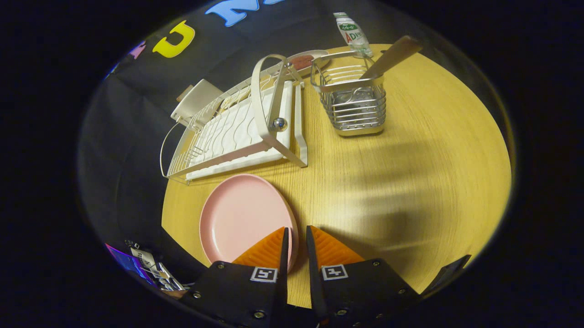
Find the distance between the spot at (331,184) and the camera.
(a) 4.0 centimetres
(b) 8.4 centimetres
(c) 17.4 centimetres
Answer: c
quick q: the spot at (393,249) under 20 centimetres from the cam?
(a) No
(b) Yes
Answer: b
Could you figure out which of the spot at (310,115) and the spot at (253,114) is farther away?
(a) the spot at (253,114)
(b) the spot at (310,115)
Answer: a
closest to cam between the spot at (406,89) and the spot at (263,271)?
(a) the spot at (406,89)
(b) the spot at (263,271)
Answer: b
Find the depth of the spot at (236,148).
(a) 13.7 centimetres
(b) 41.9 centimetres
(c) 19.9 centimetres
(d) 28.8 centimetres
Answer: d
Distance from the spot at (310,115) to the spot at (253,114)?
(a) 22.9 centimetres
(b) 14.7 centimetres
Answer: b
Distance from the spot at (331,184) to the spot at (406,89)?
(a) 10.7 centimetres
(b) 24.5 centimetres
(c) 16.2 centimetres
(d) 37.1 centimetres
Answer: b
